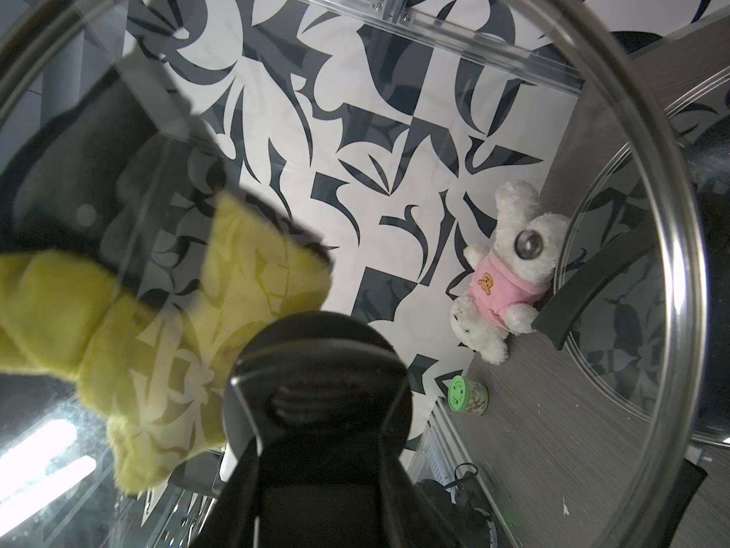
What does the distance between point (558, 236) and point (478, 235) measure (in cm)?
28.0

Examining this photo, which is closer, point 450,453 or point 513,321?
point 513,321

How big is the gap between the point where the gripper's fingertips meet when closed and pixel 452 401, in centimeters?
64.2

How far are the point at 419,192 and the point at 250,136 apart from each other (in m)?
0.400

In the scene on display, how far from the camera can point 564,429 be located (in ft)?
1.561

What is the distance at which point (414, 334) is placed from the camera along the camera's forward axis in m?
0.778

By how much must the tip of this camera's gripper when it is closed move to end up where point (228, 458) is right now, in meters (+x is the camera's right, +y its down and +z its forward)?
(-0.139, 0.137, 0.223)

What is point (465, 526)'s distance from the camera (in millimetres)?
536

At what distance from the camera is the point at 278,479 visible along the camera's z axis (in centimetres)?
7.9

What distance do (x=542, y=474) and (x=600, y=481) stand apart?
0.090m

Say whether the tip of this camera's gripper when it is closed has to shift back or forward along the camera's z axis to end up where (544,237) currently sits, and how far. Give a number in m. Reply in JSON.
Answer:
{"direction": "forward", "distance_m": 0.381}

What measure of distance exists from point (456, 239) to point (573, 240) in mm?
303

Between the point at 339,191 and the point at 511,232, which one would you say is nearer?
the point at 511,232

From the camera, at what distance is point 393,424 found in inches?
3.49

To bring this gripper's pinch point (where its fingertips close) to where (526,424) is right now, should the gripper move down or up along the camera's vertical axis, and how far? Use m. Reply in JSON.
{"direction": "down", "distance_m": 0.182}

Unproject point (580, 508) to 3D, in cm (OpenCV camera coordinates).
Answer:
(27.0, 27.9, 42.5)

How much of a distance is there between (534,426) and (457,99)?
602 millimetres

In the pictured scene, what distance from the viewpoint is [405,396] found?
0.089m

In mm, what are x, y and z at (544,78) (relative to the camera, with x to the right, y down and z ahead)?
(359, -371, 676)

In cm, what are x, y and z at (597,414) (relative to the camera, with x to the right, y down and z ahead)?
(29.9, 17.1, 43.9)

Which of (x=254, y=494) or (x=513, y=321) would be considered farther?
(x=513, y=321)

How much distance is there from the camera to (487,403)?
649 millimetres

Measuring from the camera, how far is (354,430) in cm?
8.5

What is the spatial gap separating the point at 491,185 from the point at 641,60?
27.0 centimetres

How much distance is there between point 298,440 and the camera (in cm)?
8.2

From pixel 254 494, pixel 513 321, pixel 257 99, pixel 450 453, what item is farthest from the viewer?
pixel 450 453

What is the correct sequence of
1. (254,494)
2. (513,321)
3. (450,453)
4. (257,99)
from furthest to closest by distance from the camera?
(450,453)
(257,99)
(513,321)
(254,494)
